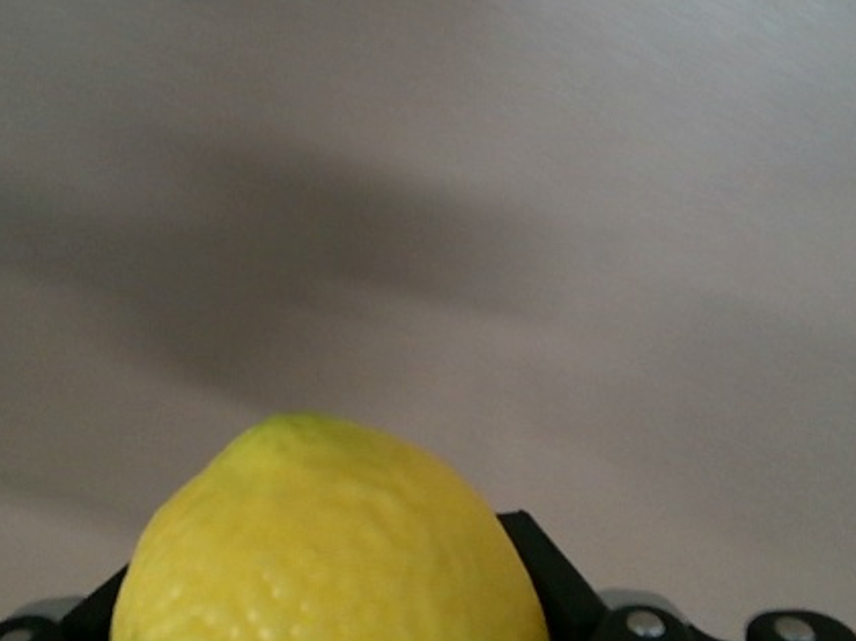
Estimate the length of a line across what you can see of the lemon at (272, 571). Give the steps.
Physical size ≈ 5.4 cm
Edge pixels: (129, 571), (524, 571)
Size in the image = 524 − 129 = 395 px
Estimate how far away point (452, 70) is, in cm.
22.2
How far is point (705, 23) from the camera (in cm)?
21.2
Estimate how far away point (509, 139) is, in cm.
22.7
